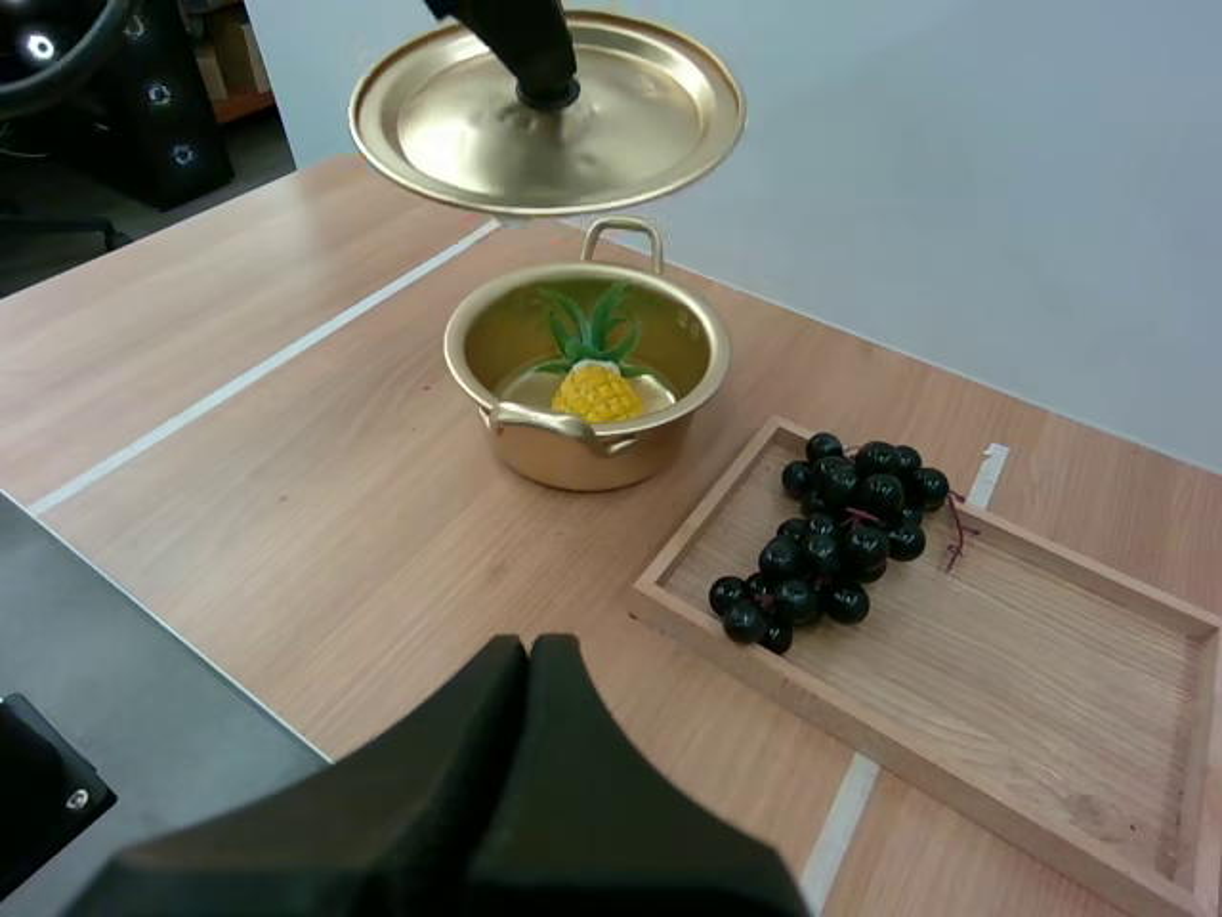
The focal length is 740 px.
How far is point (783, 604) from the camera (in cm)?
34.3
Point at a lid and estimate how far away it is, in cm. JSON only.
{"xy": [443, 123], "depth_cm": 31.6}
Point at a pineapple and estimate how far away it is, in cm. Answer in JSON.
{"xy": [596, 392], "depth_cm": 42.2}
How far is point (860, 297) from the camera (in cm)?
54.4
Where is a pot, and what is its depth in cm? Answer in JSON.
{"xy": [499, 335], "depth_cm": 46.8}
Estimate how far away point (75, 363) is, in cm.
50.3
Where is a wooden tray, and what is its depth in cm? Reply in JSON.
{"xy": [1037, 688], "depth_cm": 35.5}
